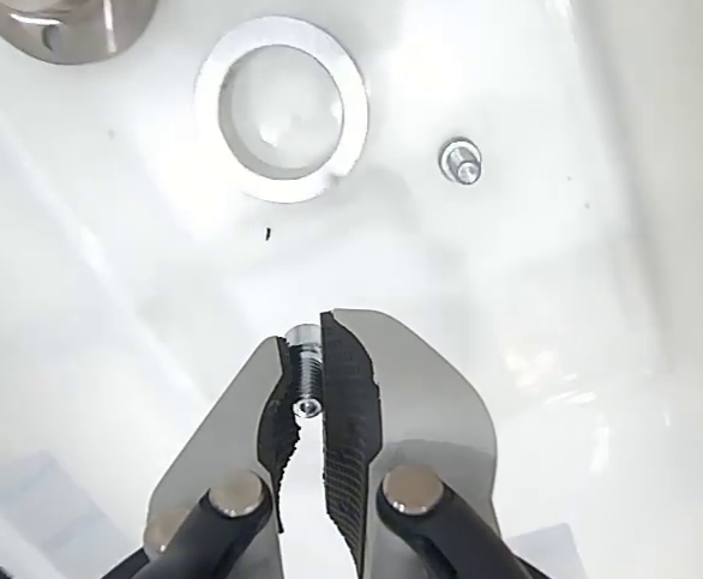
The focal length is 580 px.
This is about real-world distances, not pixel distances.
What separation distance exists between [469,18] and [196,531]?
0.152m

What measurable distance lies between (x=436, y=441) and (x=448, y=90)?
118mm

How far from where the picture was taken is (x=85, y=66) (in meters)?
0.179

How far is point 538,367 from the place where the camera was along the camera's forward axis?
0.213 m

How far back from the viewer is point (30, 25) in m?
0.165

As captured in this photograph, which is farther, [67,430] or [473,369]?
[67,430]

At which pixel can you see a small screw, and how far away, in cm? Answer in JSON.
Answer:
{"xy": [464, 161], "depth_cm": 18.3}

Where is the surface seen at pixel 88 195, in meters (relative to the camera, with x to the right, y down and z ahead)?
(-0.090, -0.031, 0.196)

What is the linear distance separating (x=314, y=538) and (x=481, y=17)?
21.9 cm

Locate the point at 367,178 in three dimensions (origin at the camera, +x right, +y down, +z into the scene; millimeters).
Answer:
(3, -35, 188)

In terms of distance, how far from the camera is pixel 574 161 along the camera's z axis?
0.597 feet

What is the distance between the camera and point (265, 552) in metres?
0.083

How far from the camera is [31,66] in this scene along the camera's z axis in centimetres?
18.0

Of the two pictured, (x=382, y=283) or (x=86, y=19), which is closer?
(x=86, y=19)

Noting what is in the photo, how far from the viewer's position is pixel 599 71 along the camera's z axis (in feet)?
0.561

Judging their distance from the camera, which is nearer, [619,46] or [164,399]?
[619,46]

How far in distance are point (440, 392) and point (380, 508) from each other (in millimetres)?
26

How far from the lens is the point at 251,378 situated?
0.114 m

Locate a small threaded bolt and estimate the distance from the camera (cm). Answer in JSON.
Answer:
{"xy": [305, 375], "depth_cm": 12.4}
